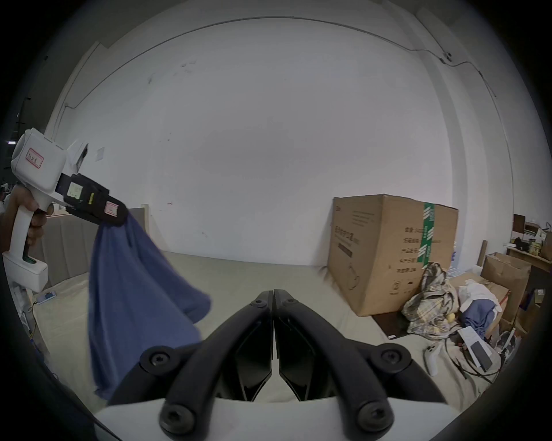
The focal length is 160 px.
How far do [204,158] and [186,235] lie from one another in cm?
62.4

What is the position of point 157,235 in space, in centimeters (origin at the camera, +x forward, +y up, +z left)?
(119.6, -12.6, 104.9)

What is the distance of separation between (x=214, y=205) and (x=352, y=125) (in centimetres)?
118.6

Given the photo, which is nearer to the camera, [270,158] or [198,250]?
[270,158]

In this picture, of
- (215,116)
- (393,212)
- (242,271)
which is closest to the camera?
(393,212)

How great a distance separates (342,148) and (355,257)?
767 millimetres

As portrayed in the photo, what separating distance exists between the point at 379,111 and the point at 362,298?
136.3cm

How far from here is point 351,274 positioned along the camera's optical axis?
0.712 meters

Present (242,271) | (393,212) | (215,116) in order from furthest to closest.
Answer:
(215,116), (242,271), (393,212)

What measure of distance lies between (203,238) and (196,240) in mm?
72

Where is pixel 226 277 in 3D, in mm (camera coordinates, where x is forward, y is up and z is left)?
(863, -320, 282)

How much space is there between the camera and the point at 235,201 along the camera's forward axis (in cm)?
111.8

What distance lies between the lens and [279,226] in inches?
44.04

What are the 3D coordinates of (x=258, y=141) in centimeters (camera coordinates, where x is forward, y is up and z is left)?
(106.0, 56.3, 12.4)

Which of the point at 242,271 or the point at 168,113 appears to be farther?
the point at 168,113

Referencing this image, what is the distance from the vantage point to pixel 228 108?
1.042 metres

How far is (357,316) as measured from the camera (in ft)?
1.810

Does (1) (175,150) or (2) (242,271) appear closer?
(2) (242,271)

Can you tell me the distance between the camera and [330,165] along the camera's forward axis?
3.439ft

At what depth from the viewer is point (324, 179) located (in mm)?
1062

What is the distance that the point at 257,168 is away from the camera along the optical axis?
1.083 meters

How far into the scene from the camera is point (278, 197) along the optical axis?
1097 mm

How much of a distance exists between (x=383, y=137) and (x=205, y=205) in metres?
1.461
